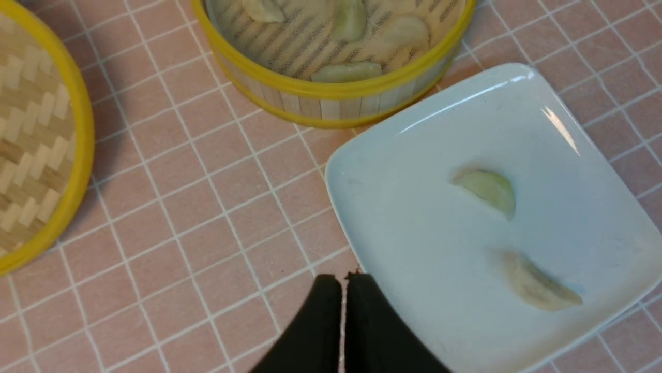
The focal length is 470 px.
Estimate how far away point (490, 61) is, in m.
0.461
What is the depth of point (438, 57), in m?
0.393
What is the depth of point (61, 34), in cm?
46.6
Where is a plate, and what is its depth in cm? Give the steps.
Position in the image: (414, 233)
Endpoints: (406, 109), (582, 342)
Size in pixels = sqrt((582 - 406)^2 + (342 - 109)^2) = 292 px
Actual size ≈ 24.3 cm
Depth = focal length * actual size / size in pixels = 470 * 24.3 / 292 = 39.1 cm
